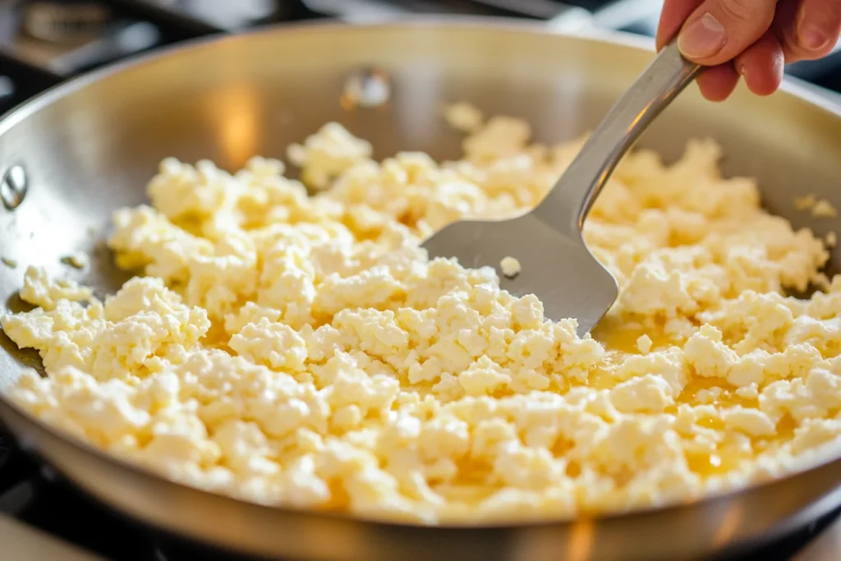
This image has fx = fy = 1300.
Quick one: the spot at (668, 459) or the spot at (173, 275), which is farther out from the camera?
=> the spot at (173, 275)
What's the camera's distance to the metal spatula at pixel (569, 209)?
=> around 0.484 meters
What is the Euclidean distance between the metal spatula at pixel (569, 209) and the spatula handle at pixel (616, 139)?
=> around 0.031 meters
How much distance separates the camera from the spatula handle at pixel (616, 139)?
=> around 0.481 meters
